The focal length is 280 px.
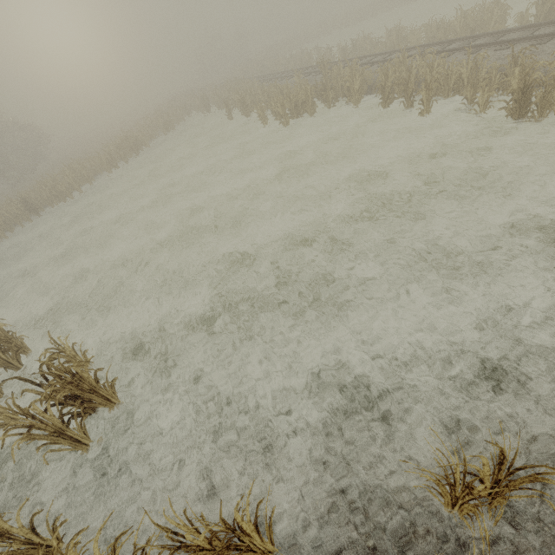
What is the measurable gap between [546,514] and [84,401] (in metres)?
7.44

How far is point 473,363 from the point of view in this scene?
4.32m

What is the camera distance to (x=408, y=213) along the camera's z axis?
7496 mm

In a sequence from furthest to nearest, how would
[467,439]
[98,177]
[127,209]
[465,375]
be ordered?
[98,177]
[127,209]
[465,375]
[467,439]

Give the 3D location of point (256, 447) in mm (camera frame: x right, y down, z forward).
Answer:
(-344, 2742, 4488)

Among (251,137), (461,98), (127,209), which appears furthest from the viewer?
(251,137)

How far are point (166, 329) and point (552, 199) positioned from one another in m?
9.70

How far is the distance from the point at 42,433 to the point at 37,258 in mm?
11970

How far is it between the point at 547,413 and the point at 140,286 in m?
10.1

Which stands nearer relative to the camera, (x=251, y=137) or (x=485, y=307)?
(x=485, y=307)

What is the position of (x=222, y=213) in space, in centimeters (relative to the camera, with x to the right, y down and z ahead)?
(-225, -260, 1134)

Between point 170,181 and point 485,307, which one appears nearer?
point 485,307

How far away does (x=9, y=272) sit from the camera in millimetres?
14438

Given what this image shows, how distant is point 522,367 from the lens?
4.07 m

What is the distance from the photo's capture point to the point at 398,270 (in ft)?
20.3

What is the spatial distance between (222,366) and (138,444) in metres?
2.03

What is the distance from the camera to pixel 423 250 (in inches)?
251

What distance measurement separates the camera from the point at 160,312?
795 centimetres

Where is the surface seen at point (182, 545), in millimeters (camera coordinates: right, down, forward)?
(-978, 2766, 2859)

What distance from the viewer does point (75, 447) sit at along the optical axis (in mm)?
5129

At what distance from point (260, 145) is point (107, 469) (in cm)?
1585

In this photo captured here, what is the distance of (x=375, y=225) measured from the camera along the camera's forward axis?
7617 millimetres
